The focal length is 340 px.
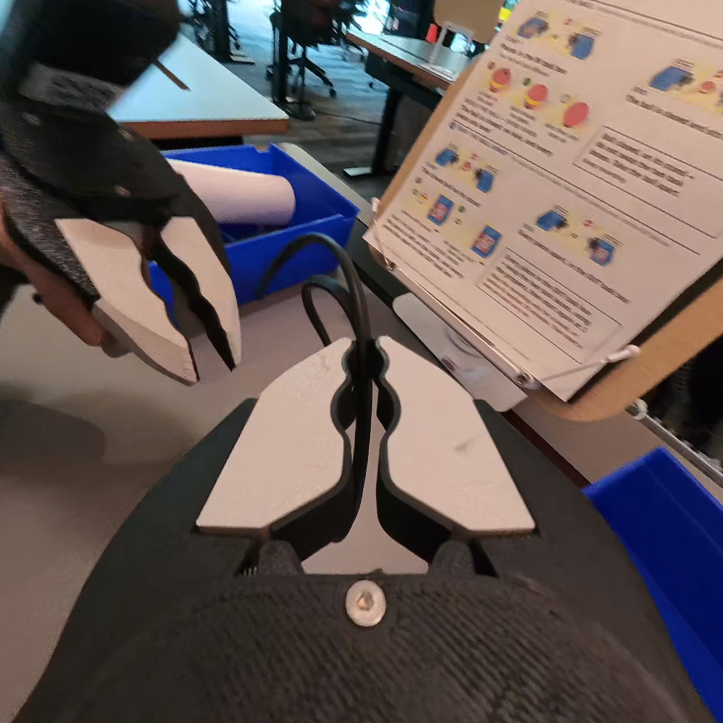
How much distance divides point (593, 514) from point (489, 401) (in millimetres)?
392

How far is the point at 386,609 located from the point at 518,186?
1.255 feet

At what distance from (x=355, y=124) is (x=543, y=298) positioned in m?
3.50

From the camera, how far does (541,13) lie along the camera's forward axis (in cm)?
31.9

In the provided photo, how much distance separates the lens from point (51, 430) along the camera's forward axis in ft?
1.02

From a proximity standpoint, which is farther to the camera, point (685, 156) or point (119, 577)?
point (685, 156)

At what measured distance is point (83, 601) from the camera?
0.177ft

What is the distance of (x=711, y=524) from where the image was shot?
291 millimetres

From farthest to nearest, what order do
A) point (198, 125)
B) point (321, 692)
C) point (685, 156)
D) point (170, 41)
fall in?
point (198, 125) → point (685, 156) → point (170, 41) → point (321, 692)

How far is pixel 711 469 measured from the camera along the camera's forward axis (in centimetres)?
137.4

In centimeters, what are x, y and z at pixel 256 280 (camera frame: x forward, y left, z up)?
(43.6, 13.2, 10.3)

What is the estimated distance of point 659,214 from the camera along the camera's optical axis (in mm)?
280

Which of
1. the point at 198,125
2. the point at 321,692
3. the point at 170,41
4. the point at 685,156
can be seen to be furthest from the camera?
the point at 198,125

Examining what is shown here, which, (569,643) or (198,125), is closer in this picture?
(569,643)

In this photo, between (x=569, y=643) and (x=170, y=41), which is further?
(x=170, y=41)

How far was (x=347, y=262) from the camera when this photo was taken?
0.14 metres

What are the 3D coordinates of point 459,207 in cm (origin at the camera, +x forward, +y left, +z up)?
(36.5, -10.4, 16.4)

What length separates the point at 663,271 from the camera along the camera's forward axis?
28.1cm

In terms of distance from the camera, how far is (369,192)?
2.33 metres

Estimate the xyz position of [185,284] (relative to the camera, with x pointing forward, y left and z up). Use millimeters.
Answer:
(199, 101, 44)

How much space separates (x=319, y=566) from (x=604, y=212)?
0.39 metres

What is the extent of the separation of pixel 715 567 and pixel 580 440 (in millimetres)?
164

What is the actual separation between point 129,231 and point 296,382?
16.6 cm
